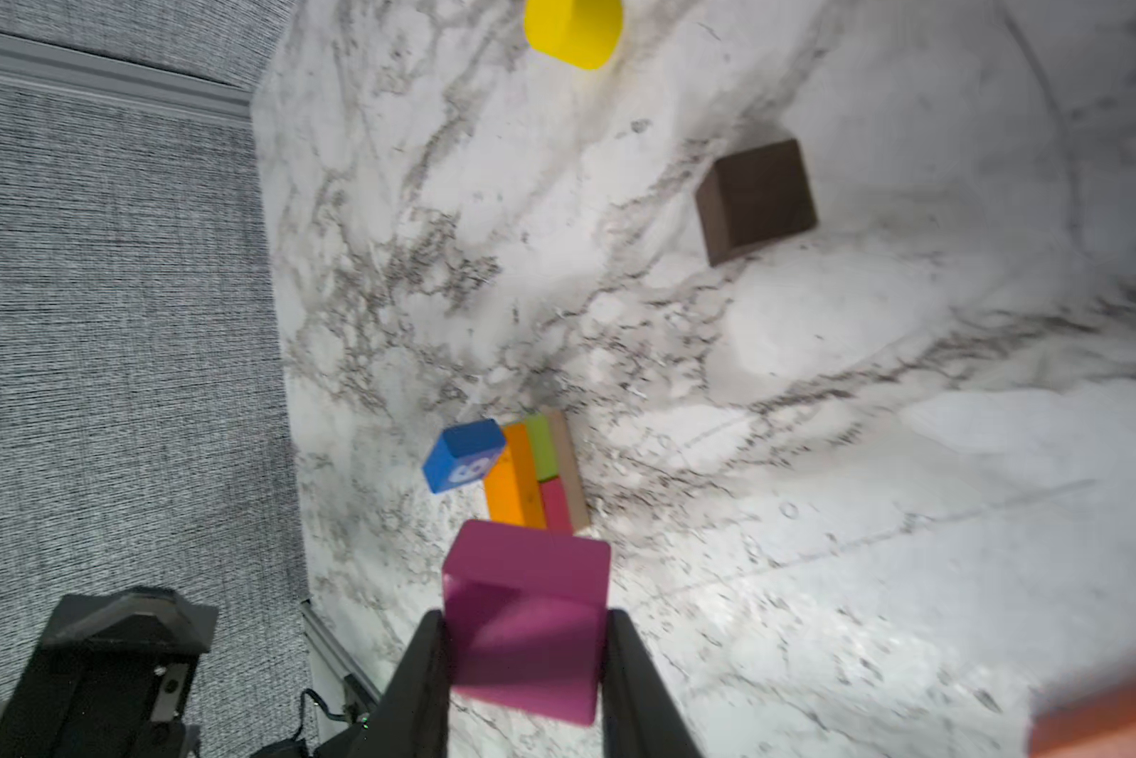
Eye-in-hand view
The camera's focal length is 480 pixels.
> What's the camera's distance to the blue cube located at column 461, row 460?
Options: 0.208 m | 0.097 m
0.208 m
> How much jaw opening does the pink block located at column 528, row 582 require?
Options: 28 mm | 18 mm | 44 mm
28 mm
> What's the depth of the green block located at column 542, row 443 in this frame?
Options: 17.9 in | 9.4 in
9.4 in
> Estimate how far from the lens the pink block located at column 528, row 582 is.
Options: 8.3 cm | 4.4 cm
8.3 cm
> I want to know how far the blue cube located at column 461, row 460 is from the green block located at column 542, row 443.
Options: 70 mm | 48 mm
48 mm
